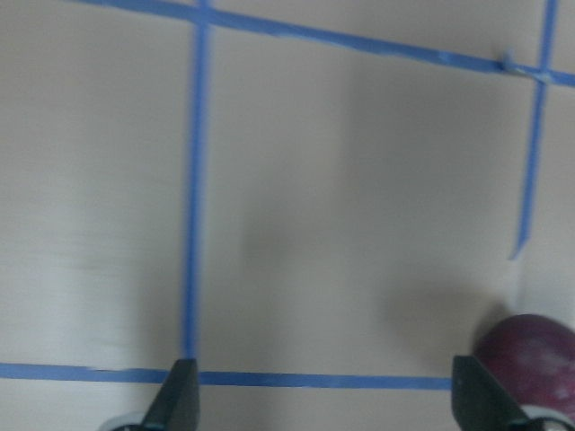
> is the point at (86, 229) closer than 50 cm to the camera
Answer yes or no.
yes
